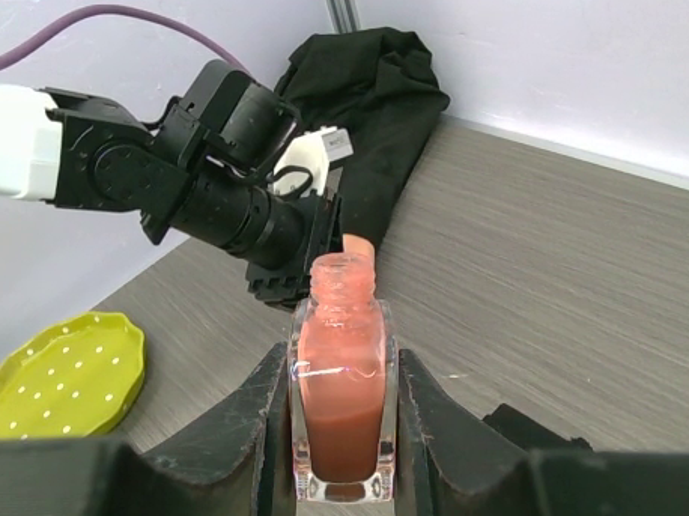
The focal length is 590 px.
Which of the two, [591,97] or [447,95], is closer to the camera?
[591,97]

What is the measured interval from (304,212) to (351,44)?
419 mm

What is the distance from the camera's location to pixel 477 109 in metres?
0.830

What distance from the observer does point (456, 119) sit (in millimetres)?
844

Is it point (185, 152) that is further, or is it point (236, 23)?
point (236, 23)

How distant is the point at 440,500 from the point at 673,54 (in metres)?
0.647

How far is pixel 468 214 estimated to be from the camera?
0.670 metres

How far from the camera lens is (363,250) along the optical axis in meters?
0.617

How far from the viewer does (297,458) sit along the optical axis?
110 millimetres

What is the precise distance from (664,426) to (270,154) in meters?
0.355

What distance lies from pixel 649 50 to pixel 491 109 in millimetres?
239

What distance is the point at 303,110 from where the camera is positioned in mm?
817

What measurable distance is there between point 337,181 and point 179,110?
39.5 centimetres

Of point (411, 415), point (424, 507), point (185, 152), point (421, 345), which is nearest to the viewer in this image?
point (424, 507)

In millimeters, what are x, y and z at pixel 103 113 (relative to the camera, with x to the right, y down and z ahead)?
(-147, -88, 368)

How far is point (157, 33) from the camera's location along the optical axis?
0.742 meters

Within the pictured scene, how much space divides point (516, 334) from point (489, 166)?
27.2cm

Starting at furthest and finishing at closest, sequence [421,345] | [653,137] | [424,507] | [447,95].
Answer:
[447,95]
[653,137]
[421,345]
[424,507]

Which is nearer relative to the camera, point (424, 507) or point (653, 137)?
point (424, 507)

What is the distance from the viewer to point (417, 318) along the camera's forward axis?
22.64 inches

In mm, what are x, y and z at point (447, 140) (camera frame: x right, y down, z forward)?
(138, -157, 796)

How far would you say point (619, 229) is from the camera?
0.592 meters

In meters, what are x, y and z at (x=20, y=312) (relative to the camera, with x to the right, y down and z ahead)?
(-0.412, 0.069, 0.751)
